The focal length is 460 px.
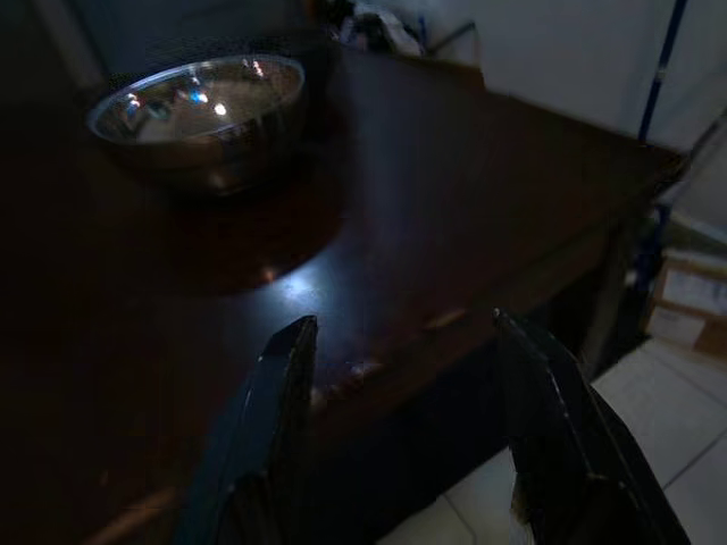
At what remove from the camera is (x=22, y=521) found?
0.195 m

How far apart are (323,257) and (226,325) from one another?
75mm

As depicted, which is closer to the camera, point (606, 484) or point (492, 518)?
point (606, 484)

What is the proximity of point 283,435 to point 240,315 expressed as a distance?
0.675 ft

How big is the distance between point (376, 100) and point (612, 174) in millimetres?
262

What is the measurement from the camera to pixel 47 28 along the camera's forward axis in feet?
2.953

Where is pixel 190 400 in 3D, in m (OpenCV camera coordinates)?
(-0.087, 0.063, 0.229)

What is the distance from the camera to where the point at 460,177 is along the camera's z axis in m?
0.357

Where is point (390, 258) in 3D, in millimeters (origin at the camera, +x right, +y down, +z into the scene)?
(14, -8, 294)

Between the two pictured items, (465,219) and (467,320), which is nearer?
(467,320)

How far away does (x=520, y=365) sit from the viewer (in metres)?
0.094

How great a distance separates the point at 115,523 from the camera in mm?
189

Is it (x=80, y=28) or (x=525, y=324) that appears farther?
(x=80, y=28)

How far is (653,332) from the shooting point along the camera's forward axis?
973 mm

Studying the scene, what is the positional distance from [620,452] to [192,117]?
1.398 feet

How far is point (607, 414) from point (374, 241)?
0.791ft

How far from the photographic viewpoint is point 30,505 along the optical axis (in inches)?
7.87

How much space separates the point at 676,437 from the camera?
0.849m

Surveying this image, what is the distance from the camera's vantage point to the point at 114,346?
0.266m

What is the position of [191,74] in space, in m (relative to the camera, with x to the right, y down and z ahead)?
(-0.158, -0.177, 0.419)

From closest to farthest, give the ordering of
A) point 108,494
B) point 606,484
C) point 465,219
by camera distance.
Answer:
point 606,484 < point 108,494 < point 465,219

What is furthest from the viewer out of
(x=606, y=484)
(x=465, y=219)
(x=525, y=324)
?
(x=465, y=219)

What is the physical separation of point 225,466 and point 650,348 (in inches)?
43.45
